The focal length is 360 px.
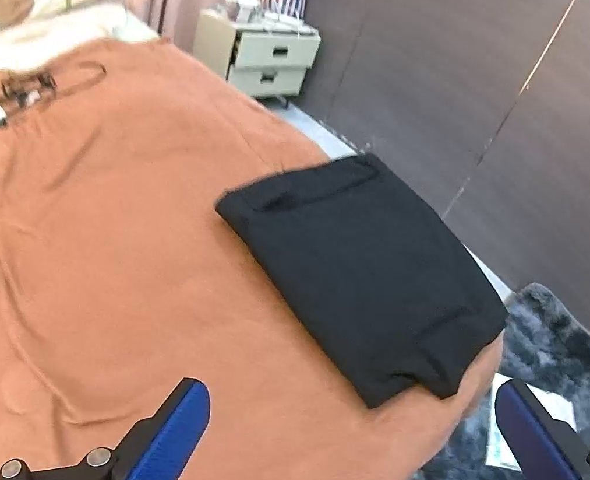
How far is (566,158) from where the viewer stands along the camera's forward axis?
82.6 cm

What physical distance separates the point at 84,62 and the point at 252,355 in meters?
0.697

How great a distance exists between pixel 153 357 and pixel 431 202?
3.888 feet

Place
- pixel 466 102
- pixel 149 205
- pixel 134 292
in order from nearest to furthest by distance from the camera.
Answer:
pixel 134 292, pixel 149 205, pixel 466 102

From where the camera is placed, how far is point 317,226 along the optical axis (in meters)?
0.385

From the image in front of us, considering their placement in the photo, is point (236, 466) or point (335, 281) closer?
point (236, 466)

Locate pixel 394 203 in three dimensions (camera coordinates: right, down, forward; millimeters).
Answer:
(122, -46, 434)

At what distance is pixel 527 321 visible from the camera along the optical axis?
0.961 metres

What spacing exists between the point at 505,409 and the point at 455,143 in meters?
1.183

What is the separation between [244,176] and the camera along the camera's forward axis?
18.34 inches

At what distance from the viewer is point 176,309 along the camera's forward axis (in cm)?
31.2

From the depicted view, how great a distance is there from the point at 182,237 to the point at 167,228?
0.021 metres

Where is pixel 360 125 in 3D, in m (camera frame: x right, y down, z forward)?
(0.250, -0.464, 1.388)

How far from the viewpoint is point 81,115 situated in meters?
0.460

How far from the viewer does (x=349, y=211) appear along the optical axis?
40.9 centimetres

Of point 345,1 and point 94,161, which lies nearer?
point 94,161

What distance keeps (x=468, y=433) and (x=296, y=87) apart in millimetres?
1457

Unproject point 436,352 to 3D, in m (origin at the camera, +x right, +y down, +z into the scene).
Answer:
(0.135, 0.107, 0.315)

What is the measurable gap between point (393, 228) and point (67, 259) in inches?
14.17

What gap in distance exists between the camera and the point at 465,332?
1.106 feet

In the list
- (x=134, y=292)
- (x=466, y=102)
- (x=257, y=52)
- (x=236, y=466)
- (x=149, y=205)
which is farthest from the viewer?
(x=257, y=52)

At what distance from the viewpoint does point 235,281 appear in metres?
0.350

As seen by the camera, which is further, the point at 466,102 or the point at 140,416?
the point at 466,102
